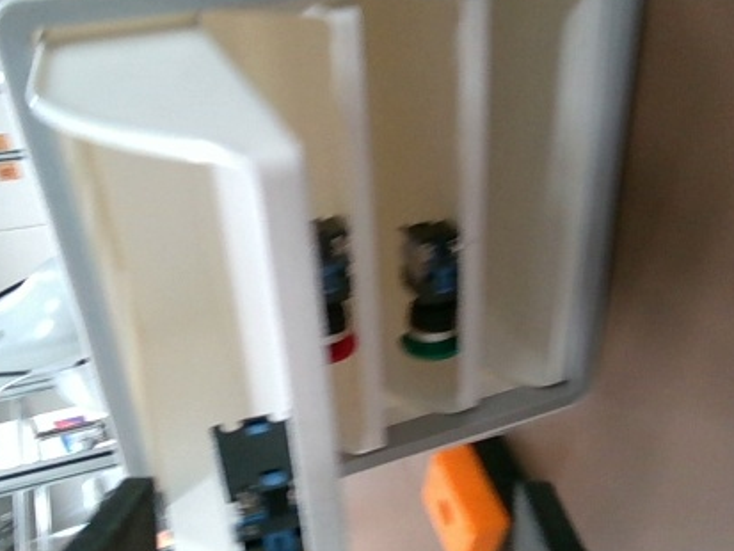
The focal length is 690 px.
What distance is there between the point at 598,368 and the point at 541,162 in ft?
0.455

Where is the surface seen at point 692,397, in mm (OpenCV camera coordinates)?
(174, 65, 364)

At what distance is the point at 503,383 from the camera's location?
461mm

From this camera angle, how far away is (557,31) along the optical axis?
1.198 feet

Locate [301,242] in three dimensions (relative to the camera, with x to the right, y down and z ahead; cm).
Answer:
(-1.5, -0.8, 16.3)

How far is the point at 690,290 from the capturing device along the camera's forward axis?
35.1 centimetres

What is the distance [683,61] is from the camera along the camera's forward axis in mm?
327

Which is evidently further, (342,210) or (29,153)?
(342,210)

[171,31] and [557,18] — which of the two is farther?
[557,18]

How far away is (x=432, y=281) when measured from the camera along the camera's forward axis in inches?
15.44

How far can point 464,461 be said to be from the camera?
58.5 centimetres

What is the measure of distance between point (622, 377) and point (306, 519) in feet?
0.904

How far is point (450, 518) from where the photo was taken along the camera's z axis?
1.907 ft

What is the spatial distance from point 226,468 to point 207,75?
12.5 centimetres

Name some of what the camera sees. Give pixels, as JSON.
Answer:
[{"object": "lip", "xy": [258, 294]}]

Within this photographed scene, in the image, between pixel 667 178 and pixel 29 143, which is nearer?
pixel 29 143

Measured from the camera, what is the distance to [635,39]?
0.355m

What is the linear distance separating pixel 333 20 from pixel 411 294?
0.178 meters
